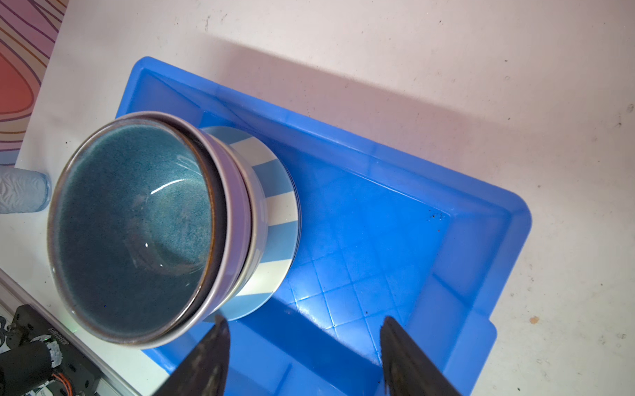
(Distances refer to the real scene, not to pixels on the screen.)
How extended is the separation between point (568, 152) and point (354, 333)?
0.270 meters

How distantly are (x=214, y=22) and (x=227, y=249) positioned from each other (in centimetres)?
33.8

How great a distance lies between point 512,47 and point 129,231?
0.410 m

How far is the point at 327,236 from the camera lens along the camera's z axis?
0.273m

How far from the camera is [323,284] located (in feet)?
0.888

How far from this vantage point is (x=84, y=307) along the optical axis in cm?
15.9

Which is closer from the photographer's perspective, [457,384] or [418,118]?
[457,384]

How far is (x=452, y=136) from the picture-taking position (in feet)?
0.841

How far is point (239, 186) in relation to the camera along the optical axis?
0.159 meters

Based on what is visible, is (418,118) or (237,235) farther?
(418,118)

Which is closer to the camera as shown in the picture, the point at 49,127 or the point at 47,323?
the point at 47,323

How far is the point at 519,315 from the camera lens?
0.774 feet

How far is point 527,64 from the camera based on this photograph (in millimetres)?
246

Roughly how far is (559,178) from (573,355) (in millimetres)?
152

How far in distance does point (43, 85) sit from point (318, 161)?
0.538 metres

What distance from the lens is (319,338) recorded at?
0.268m

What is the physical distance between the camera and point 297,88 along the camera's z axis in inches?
11.64

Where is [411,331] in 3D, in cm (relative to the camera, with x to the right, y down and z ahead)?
(9.0, 12.2, 23.3)

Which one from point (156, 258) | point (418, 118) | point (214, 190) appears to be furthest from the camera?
point (418, 118)

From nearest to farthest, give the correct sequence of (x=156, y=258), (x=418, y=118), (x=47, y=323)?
(x=156, y=258)
(x=418, y=118)
(x=47, y=323)

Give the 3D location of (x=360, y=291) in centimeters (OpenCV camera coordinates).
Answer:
(4.7, 9.7, 26.2)

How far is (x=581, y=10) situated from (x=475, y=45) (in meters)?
0.091

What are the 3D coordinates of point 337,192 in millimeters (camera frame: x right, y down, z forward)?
(22, -6, 273)
